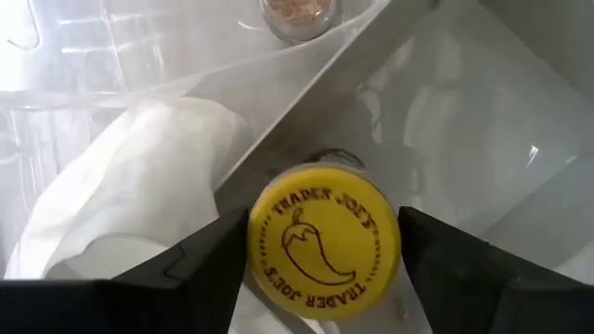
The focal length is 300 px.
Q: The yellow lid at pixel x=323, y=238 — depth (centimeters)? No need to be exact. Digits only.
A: 9
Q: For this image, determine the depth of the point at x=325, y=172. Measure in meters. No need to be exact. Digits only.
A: 0.08
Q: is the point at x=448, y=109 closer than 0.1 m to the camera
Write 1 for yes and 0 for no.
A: 0
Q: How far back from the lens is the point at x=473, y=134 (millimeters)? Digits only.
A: 190
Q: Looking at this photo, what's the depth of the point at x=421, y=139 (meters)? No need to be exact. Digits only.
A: 0.20
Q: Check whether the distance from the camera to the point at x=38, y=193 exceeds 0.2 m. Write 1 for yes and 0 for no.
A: 1
